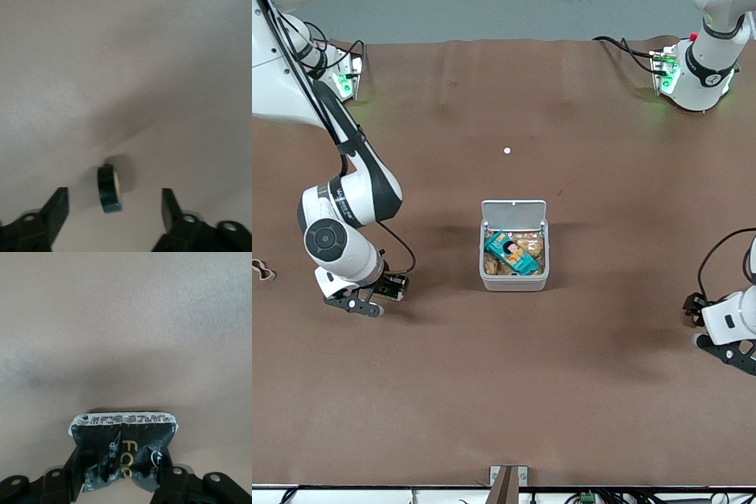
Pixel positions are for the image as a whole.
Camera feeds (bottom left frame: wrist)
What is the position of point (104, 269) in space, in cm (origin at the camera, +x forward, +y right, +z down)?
(14.2, -1.5, -7.6)

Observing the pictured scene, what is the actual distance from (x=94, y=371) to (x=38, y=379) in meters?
0.044

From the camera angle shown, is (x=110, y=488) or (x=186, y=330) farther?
(x=110, y=488)

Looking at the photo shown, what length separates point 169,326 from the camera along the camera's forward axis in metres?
0.148

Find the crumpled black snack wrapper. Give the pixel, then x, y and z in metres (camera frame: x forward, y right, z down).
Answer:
[122, 451], at (0.136, -0.002, 0.049)

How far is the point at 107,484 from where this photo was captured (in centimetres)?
13.9

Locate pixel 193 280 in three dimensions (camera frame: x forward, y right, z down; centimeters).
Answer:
(14.1, 4.8, -6.9)

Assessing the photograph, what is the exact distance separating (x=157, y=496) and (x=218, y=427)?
0.098m

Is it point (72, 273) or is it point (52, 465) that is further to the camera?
point (52, 465)

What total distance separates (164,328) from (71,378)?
0.080m

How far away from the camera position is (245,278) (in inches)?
5.45

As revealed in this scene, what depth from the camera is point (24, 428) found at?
0.553ft

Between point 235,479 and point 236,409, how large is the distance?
0.065 meters

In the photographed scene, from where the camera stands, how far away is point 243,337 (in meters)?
0.146

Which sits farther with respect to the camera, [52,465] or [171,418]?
[52,465]

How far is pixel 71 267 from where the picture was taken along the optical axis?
0.470 ft

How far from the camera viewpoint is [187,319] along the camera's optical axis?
146 millimetres

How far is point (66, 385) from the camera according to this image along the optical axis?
0.526 ft
